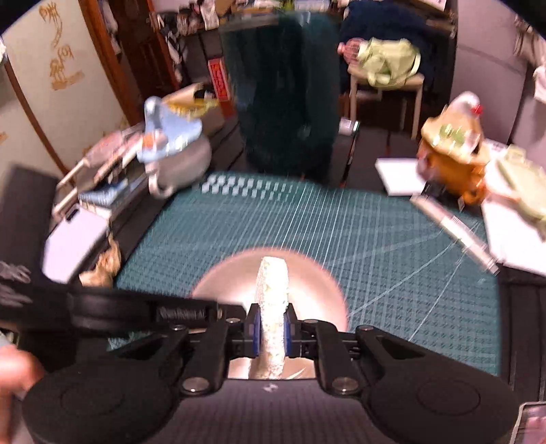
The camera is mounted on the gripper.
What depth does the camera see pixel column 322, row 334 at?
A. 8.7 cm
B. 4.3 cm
A. 8.7 cm
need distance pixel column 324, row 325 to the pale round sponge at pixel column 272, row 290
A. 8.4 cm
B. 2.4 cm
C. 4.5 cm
C. 4.5 cm
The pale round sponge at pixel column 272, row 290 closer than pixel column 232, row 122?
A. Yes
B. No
A. Yes
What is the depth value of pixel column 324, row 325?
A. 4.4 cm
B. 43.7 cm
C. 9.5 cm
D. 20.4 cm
C. 9.5 cm
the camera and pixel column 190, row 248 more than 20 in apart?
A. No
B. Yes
A. No
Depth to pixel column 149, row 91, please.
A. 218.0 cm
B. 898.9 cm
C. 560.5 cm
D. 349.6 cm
A. 218.0 cm
